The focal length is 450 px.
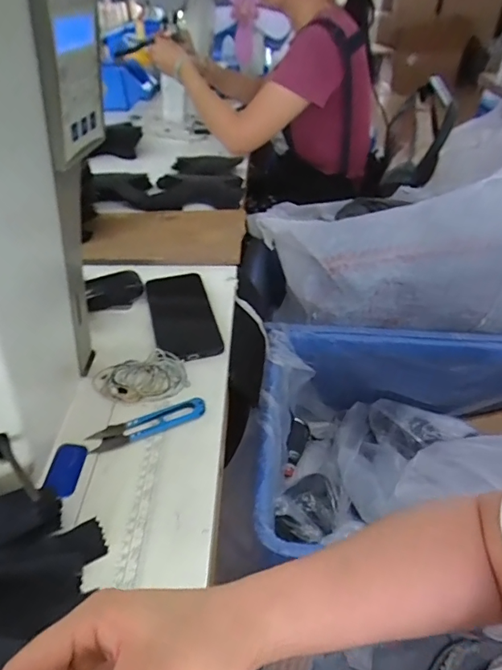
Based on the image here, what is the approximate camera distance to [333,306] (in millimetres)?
871

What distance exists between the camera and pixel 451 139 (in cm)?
197.7

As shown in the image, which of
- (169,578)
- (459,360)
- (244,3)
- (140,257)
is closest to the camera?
(169,578)

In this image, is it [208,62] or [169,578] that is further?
[208,62]

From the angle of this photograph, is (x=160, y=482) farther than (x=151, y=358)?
No

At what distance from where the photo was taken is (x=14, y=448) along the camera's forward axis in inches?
13.69

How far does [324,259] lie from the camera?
0.888 metres

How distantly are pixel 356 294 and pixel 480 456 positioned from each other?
451mm

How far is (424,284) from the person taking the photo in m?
0.825

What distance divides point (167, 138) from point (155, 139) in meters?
0.039

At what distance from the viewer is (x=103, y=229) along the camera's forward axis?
0.741 metres

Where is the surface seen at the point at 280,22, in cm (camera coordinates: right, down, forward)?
(10.4, -110.7, 160.3)

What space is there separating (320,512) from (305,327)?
321 mm

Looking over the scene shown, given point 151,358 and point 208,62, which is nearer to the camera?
point 151,358

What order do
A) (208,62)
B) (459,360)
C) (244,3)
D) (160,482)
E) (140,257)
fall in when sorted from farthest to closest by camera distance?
(244,3) > (208,62) > (459,360) > (140,257) > (160,482)

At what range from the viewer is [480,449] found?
452 mm

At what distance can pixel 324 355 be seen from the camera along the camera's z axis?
839mm

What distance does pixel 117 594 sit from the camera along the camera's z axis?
0.234m

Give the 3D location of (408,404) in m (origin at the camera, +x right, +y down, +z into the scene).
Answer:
(0.306, 0.134, 0.879)

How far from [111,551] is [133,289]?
0.345 metres

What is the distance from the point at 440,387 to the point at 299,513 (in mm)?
374

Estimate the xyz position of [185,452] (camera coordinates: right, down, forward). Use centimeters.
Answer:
(-6.2, 11.0, 42.6)

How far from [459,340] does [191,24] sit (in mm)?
1055
